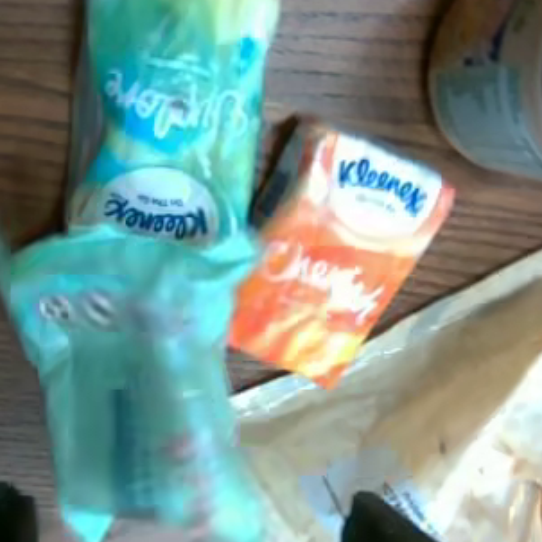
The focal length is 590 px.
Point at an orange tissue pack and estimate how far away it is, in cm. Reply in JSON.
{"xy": [338, 257], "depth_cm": 17.3}
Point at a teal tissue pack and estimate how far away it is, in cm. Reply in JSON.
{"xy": [167, 112], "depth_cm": 15.5}
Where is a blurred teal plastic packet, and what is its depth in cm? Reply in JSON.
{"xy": [130, 392], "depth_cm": 15.4}
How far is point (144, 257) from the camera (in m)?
0.15
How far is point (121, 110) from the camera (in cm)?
15.3
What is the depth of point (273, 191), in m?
0.18
